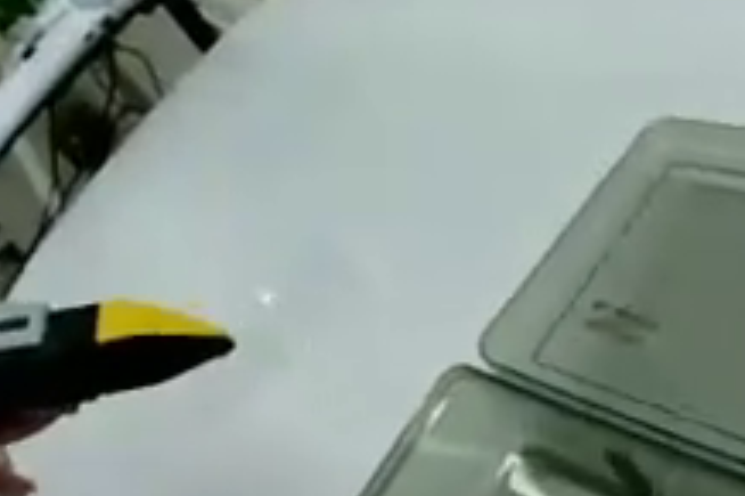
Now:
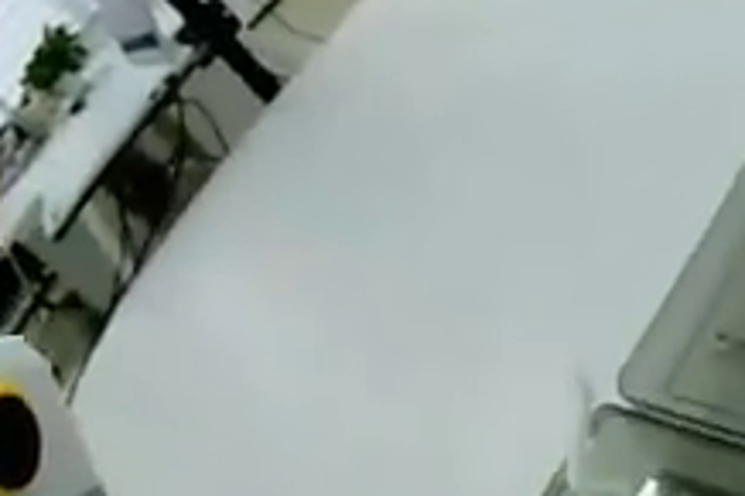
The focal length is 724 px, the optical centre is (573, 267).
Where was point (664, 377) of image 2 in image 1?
[533, 343]
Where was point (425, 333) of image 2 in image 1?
[314, 287]
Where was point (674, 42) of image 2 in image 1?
[602, 10]
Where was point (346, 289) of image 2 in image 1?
[246, 239]
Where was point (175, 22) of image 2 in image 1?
out of view
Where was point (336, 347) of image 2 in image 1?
[229, 297]
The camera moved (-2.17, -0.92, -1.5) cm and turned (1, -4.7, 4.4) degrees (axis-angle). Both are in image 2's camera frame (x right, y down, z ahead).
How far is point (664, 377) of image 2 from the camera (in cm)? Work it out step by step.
Match in image 1: (533, 343)
Lens distortion: small
Without the rotation = (533, 343) rotated by (-1, 4.7, -4.4) degrees = (599, 356)
Shift in x = 599 − 664 = -65 px
Pixels from centre = 599 − 573 = 26 px
Depth = (focal length × move right − pixels from centre × move ahead) ÷ shift = (724 × (-2.17) − 26 × (-1.5)) ÷ (-65) = (-1571.08 − (-39)) ÷ (-65) = -1532.08 ÷ (-65) = 23.6 cm
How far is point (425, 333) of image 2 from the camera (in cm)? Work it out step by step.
Match in image 1: (314, 287)
Lens distortion: too large to triangulate
Depth ≈ 36.6 cm
